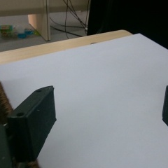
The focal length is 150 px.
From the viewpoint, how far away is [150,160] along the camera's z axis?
272mm

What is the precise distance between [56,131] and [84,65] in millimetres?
231

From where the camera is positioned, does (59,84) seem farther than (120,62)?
No

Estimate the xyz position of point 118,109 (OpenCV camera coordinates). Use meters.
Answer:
(0.082, 0.060, 0.354)

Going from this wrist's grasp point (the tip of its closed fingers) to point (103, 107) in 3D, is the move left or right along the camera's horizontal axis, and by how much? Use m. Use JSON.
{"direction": "right", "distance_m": 0.026}

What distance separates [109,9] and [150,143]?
4.478ft

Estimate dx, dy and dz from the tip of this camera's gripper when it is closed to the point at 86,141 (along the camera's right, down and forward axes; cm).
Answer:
(-1.4, 10.1, 17.8)

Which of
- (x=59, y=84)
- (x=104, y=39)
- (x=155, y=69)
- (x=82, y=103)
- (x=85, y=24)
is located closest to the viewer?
(x=82, y=103)

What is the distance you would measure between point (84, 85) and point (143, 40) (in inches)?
16.12

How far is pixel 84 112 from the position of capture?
339 millimetres

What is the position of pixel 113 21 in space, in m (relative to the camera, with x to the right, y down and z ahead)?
(0.290, -0.601, 1.451)

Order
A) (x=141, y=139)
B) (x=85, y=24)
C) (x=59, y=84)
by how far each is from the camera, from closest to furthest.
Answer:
(x=141, y=139) → (x=59, y=84) → (x=85, y=24)

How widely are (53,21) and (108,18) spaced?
0.975 metres

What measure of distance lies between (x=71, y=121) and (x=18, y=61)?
24.8 centimetres

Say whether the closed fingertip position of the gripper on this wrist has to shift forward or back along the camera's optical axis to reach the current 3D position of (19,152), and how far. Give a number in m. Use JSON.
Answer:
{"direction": "back", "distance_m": 0.041}

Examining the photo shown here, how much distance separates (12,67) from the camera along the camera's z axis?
1.385 feet

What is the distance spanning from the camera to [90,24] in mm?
1596

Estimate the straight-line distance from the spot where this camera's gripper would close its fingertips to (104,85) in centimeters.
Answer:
30.1

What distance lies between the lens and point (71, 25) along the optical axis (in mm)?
2186

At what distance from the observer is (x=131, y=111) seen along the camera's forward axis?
0.353 meters

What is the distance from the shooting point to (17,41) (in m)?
1.833

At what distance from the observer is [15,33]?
6.208 feet

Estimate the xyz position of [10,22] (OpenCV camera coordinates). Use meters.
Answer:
(-0.958, -0.808, 2.084)

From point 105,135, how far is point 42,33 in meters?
1.834

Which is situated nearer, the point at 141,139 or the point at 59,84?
the point at 141,139

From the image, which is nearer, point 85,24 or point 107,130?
point 107,130

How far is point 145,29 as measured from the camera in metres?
1.171
